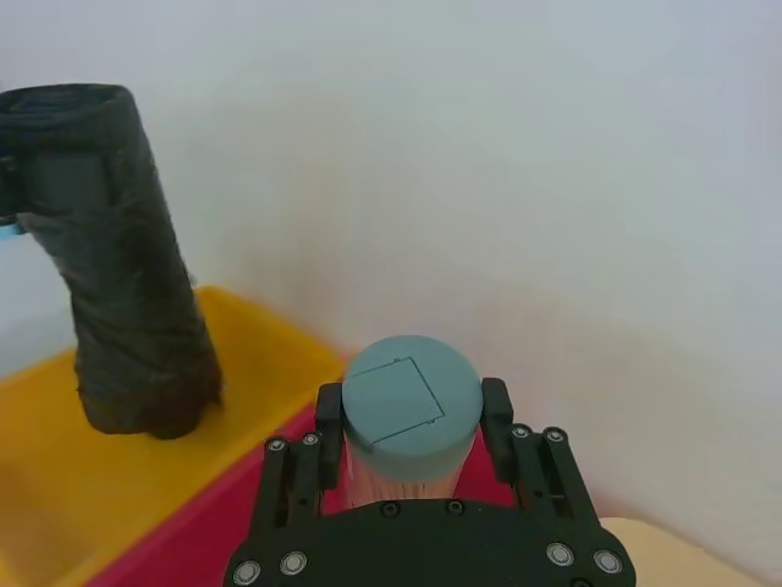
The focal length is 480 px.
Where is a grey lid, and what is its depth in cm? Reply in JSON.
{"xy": [411, 391], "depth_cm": 17.1}
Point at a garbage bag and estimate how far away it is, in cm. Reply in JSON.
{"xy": [80, 184], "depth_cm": 16.7}
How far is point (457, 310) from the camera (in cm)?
33.5
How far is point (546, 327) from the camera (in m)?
0.300
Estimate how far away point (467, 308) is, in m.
0.330
